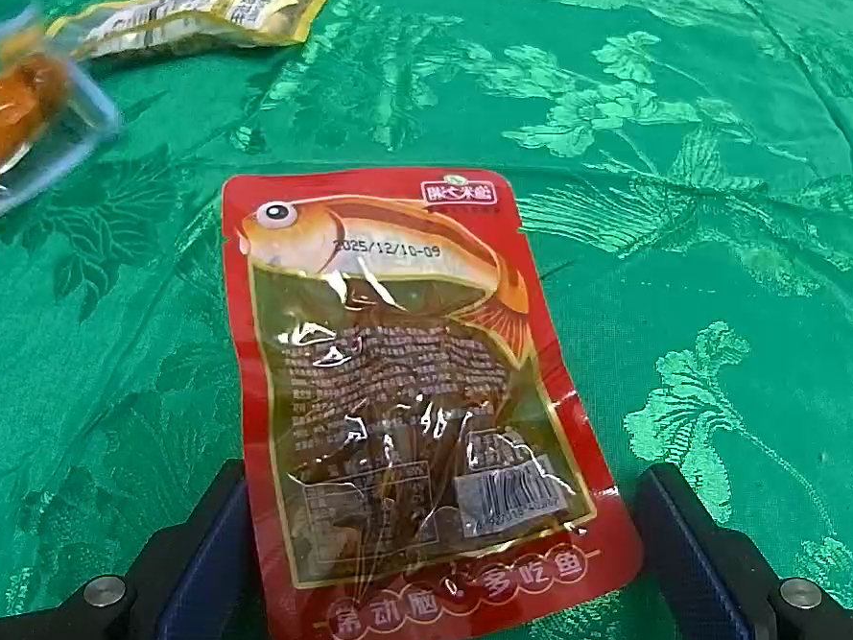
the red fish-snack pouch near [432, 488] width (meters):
0.073
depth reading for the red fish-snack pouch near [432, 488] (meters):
0.114
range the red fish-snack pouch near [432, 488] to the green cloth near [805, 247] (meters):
0.143
